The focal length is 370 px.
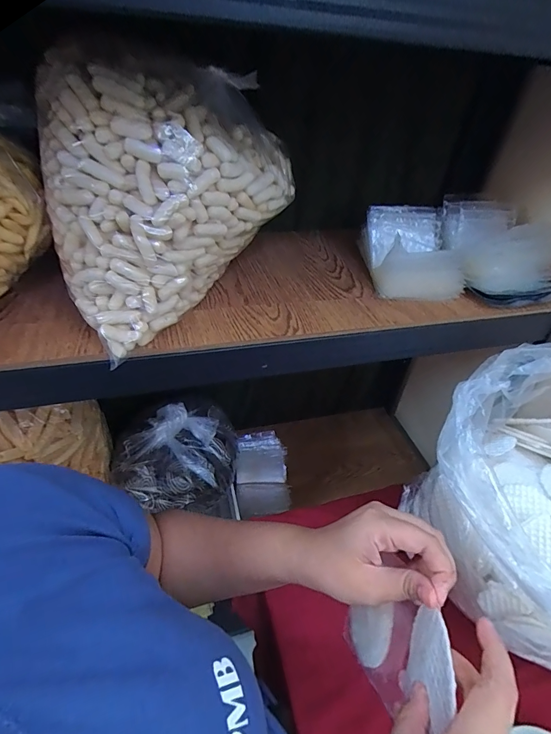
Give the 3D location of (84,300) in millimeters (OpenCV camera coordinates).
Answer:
(-187, -65, 358)

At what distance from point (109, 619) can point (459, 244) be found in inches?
24.24

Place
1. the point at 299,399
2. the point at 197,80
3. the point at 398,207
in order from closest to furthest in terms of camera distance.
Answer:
the point at 197,80 → the point at 398,207 → the point at 299,399

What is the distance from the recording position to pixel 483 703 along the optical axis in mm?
191

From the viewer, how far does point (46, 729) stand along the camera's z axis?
0.150m

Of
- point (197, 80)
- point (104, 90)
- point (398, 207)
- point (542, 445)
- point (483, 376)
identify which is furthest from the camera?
point (398, 207)

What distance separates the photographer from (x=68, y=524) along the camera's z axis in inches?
8.24

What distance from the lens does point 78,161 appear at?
0.314 metres

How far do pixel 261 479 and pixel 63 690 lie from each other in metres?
0.649

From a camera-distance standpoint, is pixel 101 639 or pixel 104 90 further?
pixel 104 90

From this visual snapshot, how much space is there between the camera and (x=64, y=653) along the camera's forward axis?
170 millimetres

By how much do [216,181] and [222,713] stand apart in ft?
1.298

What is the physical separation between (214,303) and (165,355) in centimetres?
10.7

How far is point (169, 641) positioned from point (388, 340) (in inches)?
14.08

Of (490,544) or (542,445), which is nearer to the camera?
(490,544)

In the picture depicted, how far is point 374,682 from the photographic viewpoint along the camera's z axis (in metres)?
0.285

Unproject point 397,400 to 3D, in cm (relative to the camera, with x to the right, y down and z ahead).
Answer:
(33.0, 8.9, 98.7)

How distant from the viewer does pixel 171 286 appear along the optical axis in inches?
14.55

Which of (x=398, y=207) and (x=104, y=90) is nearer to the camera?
(x=104, y=90)

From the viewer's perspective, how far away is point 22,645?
0.527 ft

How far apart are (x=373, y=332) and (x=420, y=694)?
31.8 cm

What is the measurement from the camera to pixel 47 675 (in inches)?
6.32

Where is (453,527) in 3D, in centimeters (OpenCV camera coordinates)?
(18.3, 16.5, 37.6)
